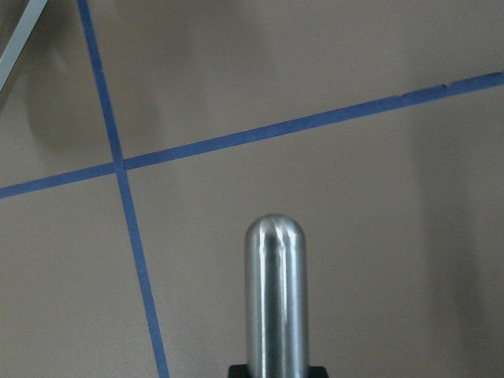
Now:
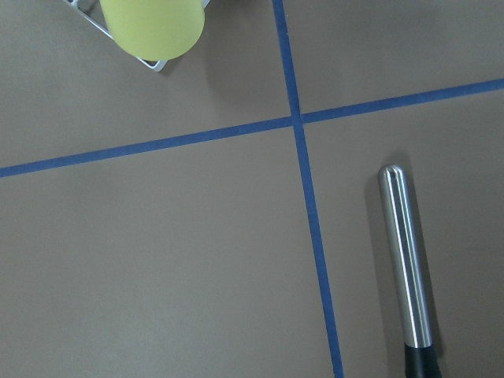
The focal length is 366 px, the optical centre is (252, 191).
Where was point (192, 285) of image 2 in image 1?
[27, 349]
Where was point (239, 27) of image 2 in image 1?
[55, 67]
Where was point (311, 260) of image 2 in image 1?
[144, 325]
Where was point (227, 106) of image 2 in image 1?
[49, 153]
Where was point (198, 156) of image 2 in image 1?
[24, 208]
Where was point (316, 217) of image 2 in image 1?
[147, 276]
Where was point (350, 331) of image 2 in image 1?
out of view
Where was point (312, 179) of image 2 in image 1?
[139, 233]
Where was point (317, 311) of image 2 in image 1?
out of view
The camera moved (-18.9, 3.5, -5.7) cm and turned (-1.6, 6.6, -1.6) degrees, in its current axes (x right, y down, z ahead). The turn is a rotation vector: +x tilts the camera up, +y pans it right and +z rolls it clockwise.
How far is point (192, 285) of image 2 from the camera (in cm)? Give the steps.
In image 1: (27, 349)
Lens distortion: small
Without the rotation = (27, 349) rotated by (1.6, -6.6, 1.6) degrees = (-37, 342)
Parallax in x = -37 - 192 = -229 px
Pixels from centre = -37 - 252 = -289 px
Depth = (focal length * move right - pixels from centre * move ahead) / parallax = (366 * (-18.9) - (-289) * (-5.7)) / (-229) = (-6917.4 - 1647.3) / (-229) = -8564.7 / (-229) = 37.4 cm
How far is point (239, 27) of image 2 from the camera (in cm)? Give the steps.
In image 1: (55, 67)
Lens distortion: small
Without the rotation = (55, 67) rotated by (1.6, -6.6, 1.6) degrees = (-2, 39)
Parallax in x = -2 - 239 = -241 px
Pixels from centre = -2 - 252 = -254 px
Depth = (focal length * move right - pixels from centre * move ahead) / parallax = (366 * (-18.9) - (-254) * (-5.7)) / (-241) = (-6917.4 - 1447.8) / (-241) = -8365.2 / (-241) = 34.7 cm
